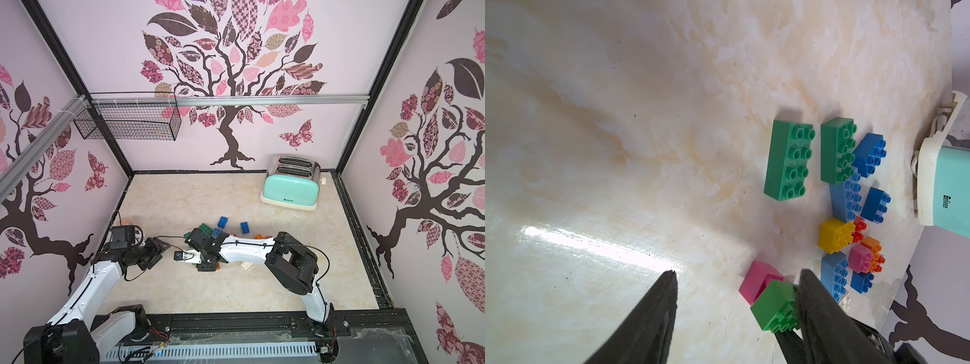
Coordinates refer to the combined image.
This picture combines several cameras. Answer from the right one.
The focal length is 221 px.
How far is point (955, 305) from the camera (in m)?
0.61
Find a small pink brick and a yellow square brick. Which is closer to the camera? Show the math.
Small pink brick: at (859, 258), depth ≈ 34.5 cm
Yellow square brick: at (835, 235), depth ≈ 26.8 cm
Depths: 26.8 < 34.5
Answer: yellow square brick
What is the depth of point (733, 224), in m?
0.19
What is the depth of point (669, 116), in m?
0.13
